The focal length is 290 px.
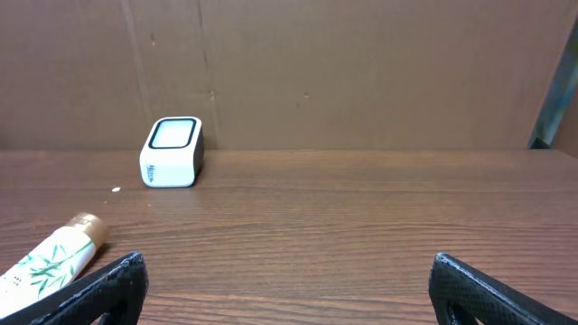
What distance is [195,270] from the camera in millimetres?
333

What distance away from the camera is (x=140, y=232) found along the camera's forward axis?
39.5 centimetres

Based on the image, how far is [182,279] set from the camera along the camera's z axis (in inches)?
12.63

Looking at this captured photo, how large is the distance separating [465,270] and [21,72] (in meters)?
0.82

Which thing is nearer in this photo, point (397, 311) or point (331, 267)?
point (397, 311)

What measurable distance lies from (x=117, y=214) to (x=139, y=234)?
0.231 feet

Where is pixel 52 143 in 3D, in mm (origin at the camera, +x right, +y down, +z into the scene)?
(-539, -42, 669)

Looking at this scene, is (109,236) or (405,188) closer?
(109,236)

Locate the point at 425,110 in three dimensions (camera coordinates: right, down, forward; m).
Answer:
(0.288, -0.105, 0.603)

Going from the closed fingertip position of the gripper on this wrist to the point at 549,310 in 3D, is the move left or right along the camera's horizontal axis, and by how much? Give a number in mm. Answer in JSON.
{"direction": "right", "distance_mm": 54}

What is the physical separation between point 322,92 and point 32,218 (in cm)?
52.8

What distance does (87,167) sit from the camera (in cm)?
58.1

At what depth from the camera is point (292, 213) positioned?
43.0cm

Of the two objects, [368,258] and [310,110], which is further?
[310,110]

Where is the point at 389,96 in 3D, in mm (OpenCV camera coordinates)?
(209, -132, 593)

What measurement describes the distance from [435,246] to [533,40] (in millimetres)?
462

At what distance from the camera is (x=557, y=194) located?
18.27 inches

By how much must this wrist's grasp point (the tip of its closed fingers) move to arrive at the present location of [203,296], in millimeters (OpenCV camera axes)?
(-85, 105, 206)

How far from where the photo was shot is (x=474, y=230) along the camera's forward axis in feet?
1.27

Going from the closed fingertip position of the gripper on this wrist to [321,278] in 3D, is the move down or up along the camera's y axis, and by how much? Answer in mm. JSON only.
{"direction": "down", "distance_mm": 93}

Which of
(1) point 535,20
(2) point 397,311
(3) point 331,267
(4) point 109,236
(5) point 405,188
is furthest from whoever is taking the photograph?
(1) point 535,20

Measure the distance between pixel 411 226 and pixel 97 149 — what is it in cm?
66.9

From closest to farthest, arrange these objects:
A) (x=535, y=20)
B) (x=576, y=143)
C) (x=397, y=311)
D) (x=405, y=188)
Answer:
(x=397, y=311) → (x=405, y=188) → (x=535, y=20) → (x=576, y=143)

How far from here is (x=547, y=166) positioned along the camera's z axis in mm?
554

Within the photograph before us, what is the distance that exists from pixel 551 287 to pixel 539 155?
413 millimetres

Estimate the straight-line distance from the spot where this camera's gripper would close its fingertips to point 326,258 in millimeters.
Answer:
269

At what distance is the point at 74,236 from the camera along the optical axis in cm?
32.2
